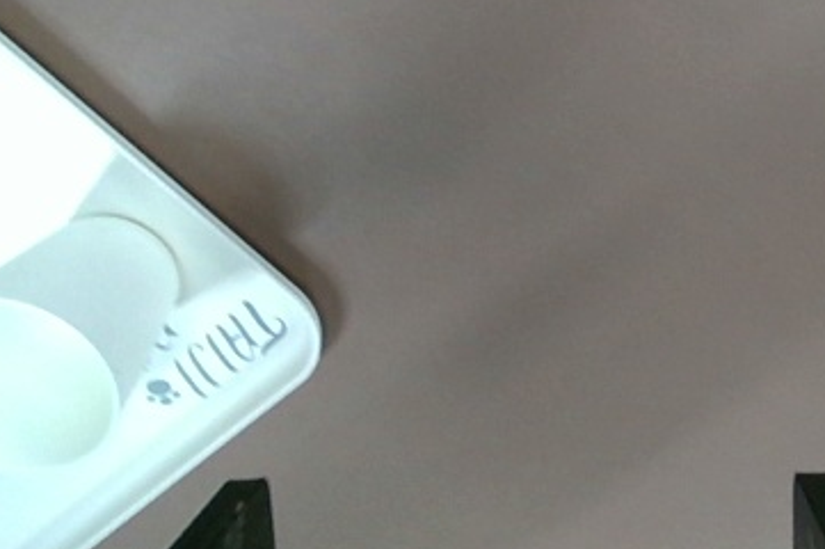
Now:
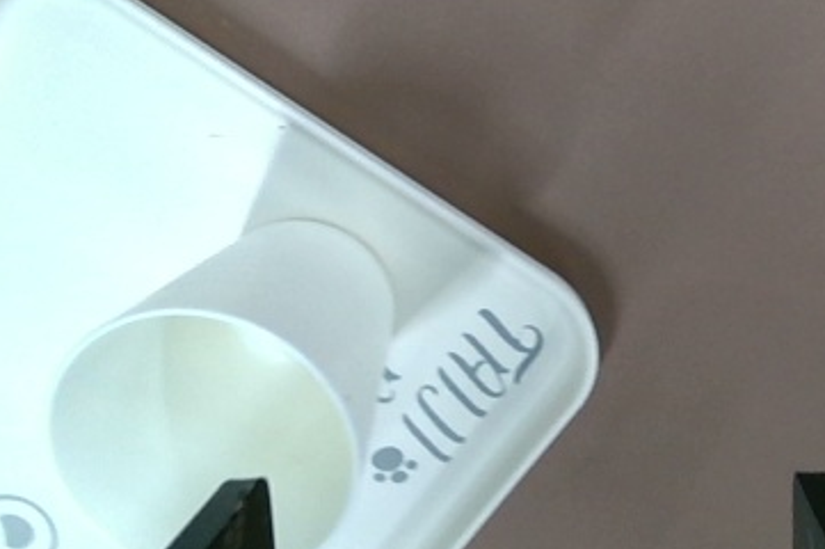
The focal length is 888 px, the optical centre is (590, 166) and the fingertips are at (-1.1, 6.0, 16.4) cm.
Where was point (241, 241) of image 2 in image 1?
[67, 231]
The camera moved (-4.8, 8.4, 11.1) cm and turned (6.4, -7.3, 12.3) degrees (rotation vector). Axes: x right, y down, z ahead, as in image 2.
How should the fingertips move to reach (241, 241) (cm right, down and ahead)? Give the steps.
Same point in image 1: (67, 231)
Lens distortion: small
With the camera's turn undone = (67, 231) rotated by (-6.4, 7.3, -12.3) degrees = (234, 419)
Shift in y = 419 - 241 = 178 px
Pixels from centre = 419 - 166 = 253 px
Depth = (focal length × move down - pixels from centre × move ahead) / shift = (888 × 8.4 - 253 × 11.1) / 178 = (7459.2 - 2808.3) / 178 = 4650.9 / 178 = 26.1 cm
Right of the camera = (x - centre x) × depth / focal length = (241 - 590) × 26.1 / 888 = -10.3 cm
Down from the camera = (y - centre y) × depth / focal length = (241 - 166) × 26.1 / 888 = 2.2 cm
From the fingertips = (right, down, depth) - fingertips = (-10.3, 2.2, 26.1) - (-1.1, 6.0, 16.4) = (-9.2, -3.8, 9.7) cm
Between the fingers? no
